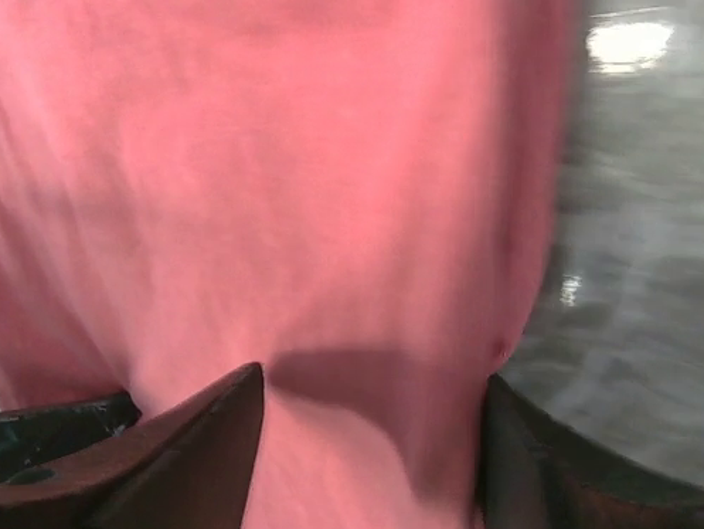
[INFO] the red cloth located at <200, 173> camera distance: 15.5 centimeters
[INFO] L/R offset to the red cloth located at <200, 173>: 4.6 centimeters left
